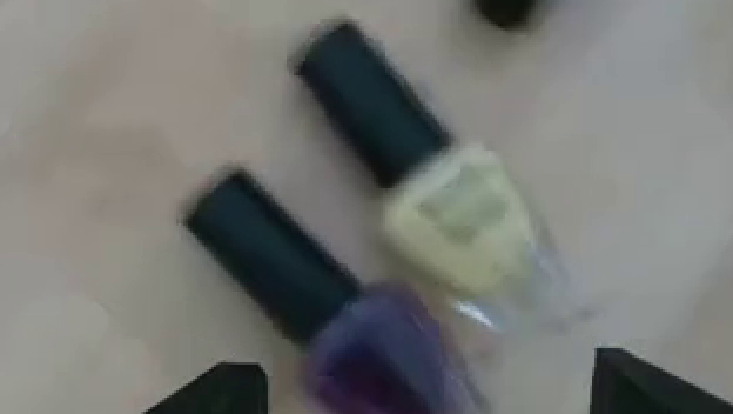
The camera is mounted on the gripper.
Q1. how far between the surface at (x=658, y=196) and the surface at (x=238, y=147)
A rough figure will do.
A1. About 83 mm

Q2. Quick check: how far is the surface at (x=128, y=257) from the surface at (x=301, y=391)? A rough figure will do.
A2. About 40 mm

Q3. what's the real distance the surface at (x=358, y=222) to the surface at (x=560, y=304)
A rough figure will do.
A3. About 42 mm

Q4. Can you tell how far the surface at (x=560, y=304) is from the camera? A rough figure will do.
A4. About 145 mm

